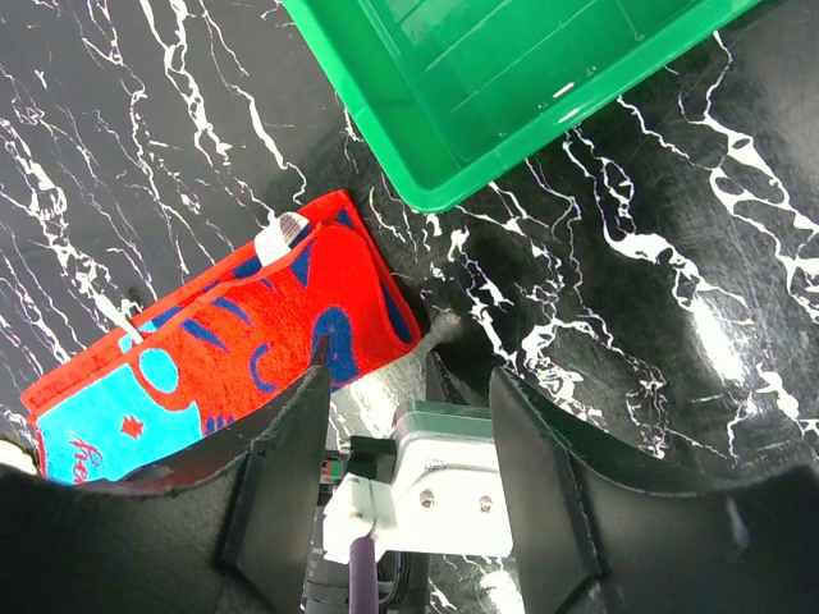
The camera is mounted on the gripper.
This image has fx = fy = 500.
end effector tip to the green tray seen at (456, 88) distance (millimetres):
192
